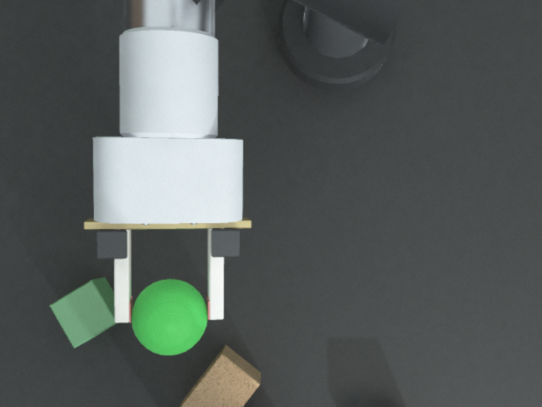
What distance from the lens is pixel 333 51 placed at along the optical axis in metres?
0.545

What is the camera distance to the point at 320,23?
0.498 meters

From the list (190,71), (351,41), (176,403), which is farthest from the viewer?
(176,403)

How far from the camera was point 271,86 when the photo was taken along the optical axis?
1.954 feet

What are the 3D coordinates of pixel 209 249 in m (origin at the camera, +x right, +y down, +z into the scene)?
(-0.046, 0.034, 0.446)

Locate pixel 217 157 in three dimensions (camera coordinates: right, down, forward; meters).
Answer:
(-0.038, -0.033, 0.427)

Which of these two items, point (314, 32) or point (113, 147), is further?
point (314, 32)

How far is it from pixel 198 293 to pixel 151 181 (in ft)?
0.310

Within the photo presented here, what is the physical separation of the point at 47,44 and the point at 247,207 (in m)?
0.258

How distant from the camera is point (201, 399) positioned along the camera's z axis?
0.528m

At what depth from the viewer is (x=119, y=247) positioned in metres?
0.429

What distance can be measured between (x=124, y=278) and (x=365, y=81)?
306 millimetres

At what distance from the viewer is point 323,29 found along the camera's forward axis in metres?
0.505

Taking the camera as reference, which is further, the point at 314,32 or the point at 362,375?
the point at 362,375

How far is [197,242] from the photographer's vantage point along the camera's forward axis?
1.921 ft

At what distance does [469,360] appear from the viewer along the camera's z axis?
578 millimetres

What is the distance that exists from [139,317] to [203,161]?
0.401 ft

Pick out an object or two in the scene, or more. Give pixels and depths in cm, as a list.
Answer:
- ball (169,317): 42.8 cm
